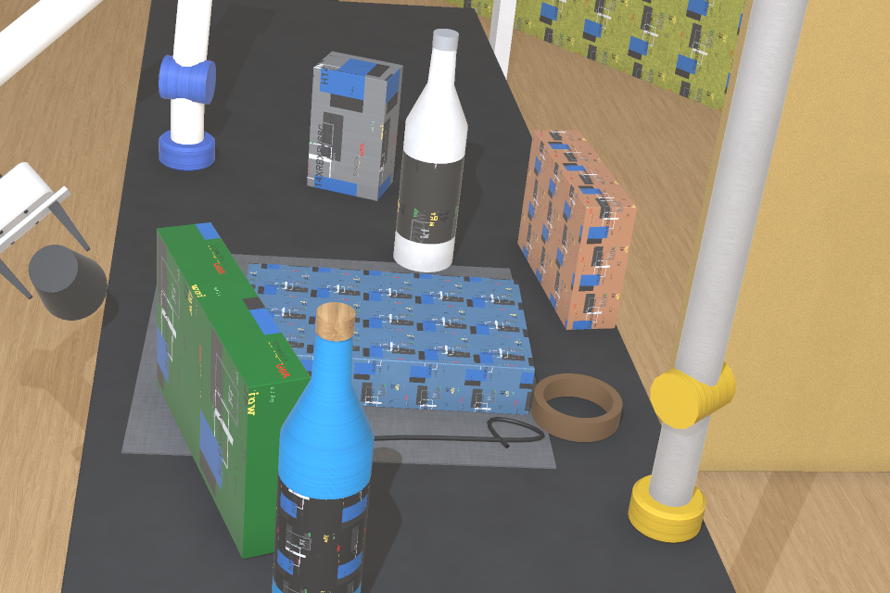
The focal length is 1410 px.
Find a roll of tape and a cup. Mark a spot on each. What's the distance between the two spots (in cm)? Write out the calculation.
Roll of tape: at (571, 423), depth: about 147.5 cm
Cup: at (68, 282), depth: about 146.1 cm
Gap in the image plane: about 54.3 cm
Depth gap = 147.5 - 146.1 = 1.4 cm
Total distance = sqrt(gap in the image plane^2 + depth gap^2) = sqrt(54.3^2 + 1.4^2) = 54.3 cm
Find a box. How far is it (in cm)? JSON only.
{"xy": [413, 334], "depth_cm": 152.4}
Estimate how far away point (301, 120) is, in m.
2.157
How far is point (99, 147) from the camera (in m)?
3.997
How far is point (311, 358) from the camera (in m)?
1.469
